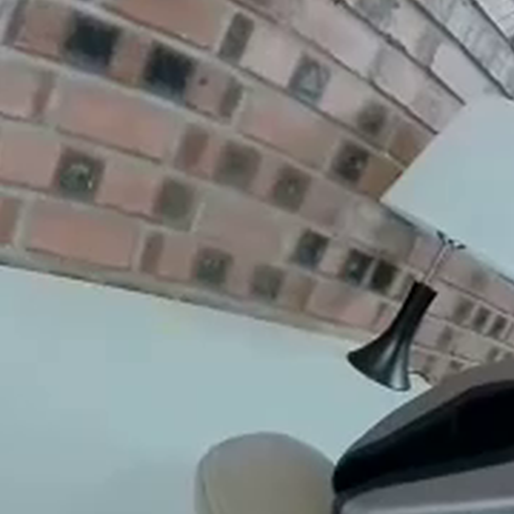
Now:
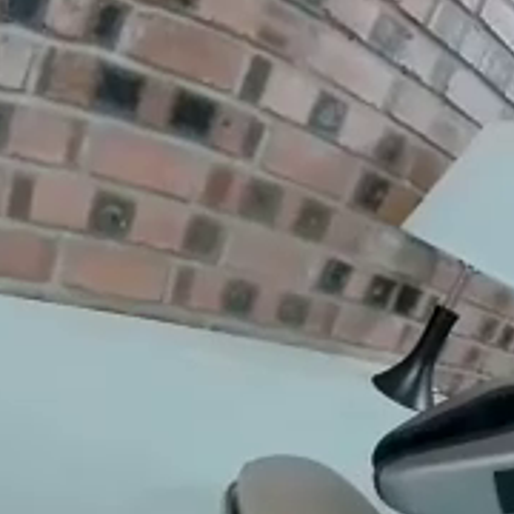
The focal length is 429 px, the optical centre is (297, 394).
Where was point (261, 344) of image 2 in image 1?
[232, 317]
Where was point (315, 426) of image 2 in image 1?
[289, 402]
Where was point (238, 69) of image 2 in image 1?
[218, 27]
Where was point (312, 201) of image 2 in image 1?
[290, 168]
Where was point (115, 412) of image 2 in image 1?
[78, 382]
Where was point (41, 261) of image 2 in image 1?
[2, 222]
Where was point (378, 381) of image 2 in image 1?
[353, 358]
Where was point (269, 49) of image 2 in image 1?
[252, 8]
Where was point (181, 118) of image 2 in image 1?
[156, 74]
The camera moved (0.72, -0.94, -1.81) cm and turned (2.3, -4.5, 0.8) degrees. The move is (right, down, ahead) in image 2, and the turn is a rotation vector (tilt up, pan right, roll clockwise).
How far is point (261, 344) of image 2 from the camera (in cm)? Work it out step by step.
Same point in image 1: (232, 317)
Lens distortion: small
Corrected for the turn = (232, 317) rotated by (-2.3, 4.5, -0.8) degrees = (266, 336)
Shift in y = 336 - 344 = -8 px, too small to triangulate
Estimated depth ≈ 54.8 cm
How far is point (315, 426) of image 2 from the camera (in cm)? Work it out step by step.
Same point in image 1: (289, 402)
Lens distortion: small
Corrected for the turn = (289, 402) rotated by (-2.3, 4.5, -0.8) degrees = (323, 419)
Shift in x = 323 - 315 = 8 px, too small to triangulate
Estimated depth ≈ 42.3 cm
